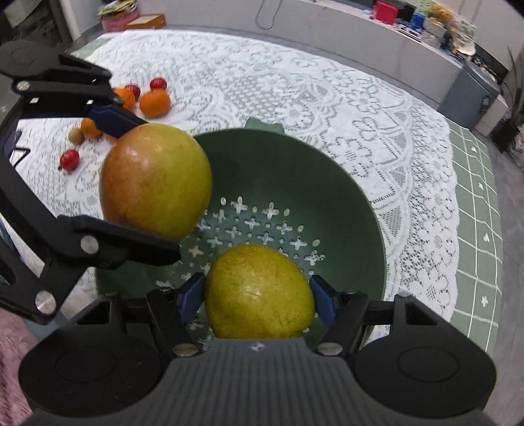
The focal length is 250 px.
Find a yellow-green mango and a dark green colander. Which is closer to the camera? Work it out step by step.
Yellow-green mango: pixel (258, 291), depth ≈ 11.1 cm
Dark green colander: pixel (360, 203), depth ≈ 17.1 cm
Depths: 11.1 < 17.1
Closer to the camera: yellow-green mango
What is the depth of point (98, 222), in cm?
7.8
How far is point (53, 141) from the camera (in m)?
0.298
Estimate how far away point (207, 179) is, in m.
0.125
